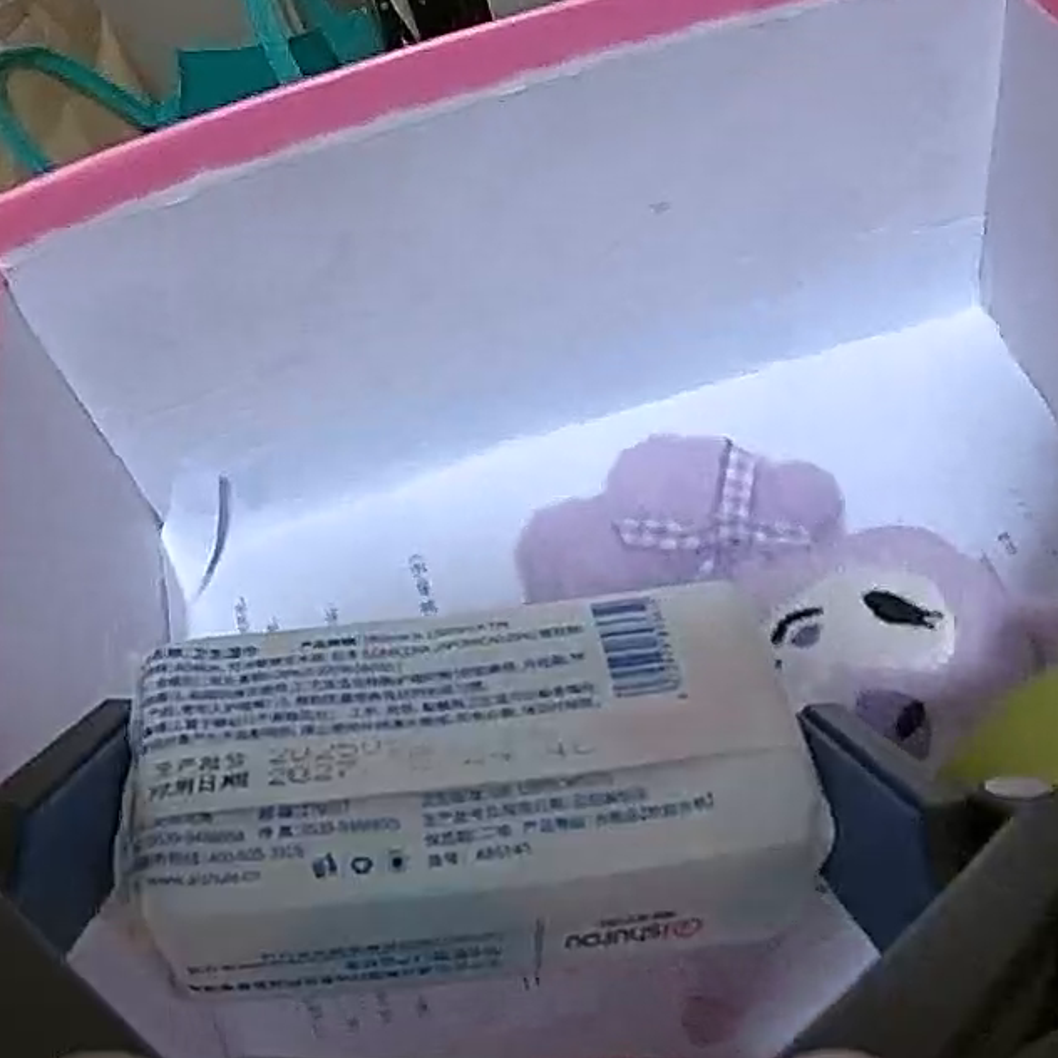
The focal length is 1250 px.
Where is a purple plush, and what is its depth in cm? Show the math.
Position in the image: (682, 511)
Edge pixels: (524, 527), (839, 492)
Size in pixels = sqrt((839 - 524)^2 + (527 - 492)^2) = 317 px
Physical size ≈ 6.1 cm
Depth = focal length * physical size / size in pixels = 1250 * 6.1 / 317 = 24.1 cm
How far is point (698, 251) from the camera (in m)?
0.247
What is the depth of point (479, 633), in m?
0.151
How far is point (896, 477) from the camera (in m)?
0.256
